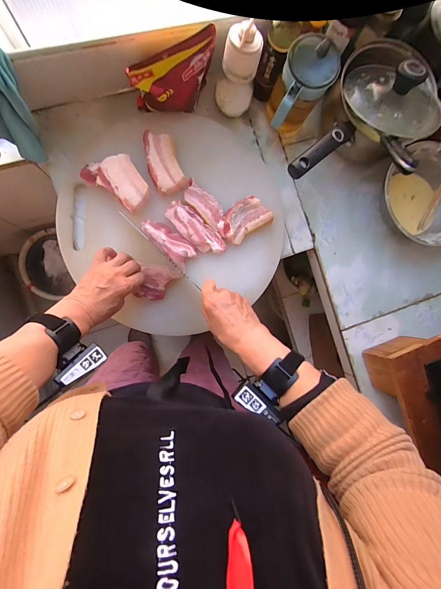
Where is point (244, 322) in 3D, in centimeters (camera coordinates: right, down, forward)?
(3.5, 4.0, 41.6)

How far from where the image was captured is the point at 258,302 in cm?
122.5

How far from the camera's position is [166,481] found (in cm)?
20.8

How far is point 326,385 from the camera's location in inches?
13.54

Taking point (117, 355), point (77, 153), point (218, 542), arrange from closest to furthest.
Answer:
point (218, 542) → point (77, 153) → point (117, 355)

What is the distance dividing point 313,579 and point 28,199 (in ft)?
3.728

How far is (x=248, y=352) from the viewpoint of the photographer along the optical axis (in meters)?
0.395

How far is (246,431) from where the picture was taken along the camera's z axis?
0.266m

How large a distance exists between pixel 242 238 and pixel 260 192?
4.72 inches

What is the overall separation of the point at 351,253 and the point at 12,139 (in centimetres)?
67.0

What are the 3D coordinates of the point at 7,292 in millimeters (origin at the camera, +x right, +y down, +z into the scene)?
(-819, -9, 1111)

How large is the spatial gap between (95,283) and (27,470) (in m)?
0.280

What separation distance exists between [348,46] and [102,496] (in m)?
0.733

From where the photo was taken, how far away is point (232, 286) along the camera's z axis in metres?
0.589

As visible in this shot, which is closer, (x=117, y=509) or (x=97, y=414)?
(x=117, y=509)

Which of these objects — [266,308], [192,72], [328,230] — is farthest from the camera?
[266,308]

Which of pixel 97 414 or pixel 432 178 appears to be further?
pixel 432 178

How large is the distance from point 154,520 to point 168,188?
0.477m

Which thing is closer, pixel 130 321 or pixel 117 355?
pixel 130 321

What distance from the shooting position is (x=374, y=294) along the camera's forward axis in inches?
25.24

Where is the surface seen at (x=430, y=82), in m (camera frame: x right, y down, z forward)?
(0.403, -0.406, 0.554)

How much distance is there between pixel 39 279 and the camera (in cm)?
100.4

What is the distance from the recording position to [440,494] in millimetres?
256
